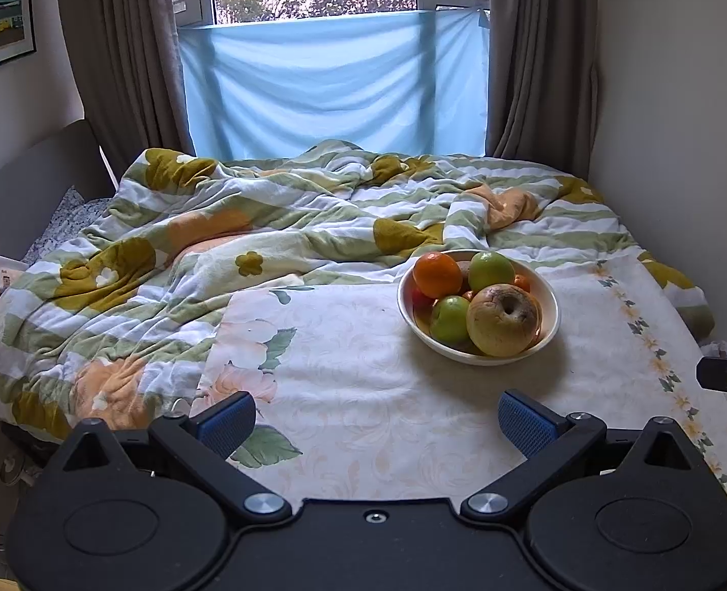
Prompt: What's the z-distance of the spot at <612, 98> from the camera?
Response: Close to 40.0 inches.

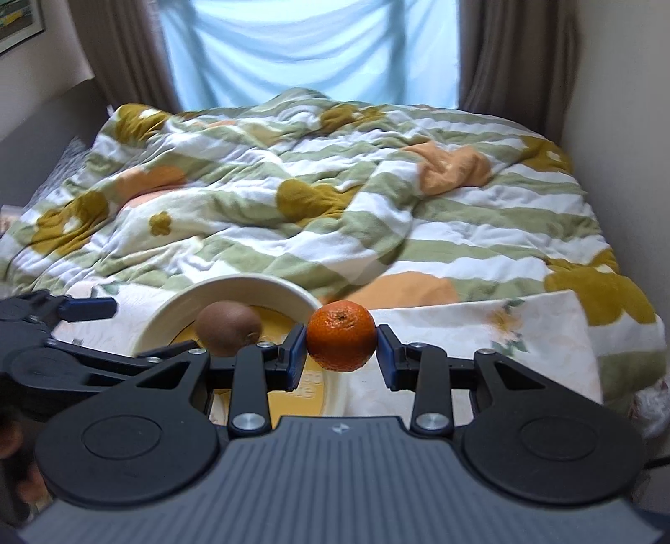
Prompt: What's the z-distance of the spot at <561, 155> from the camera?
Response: Close to 29.2 inches.

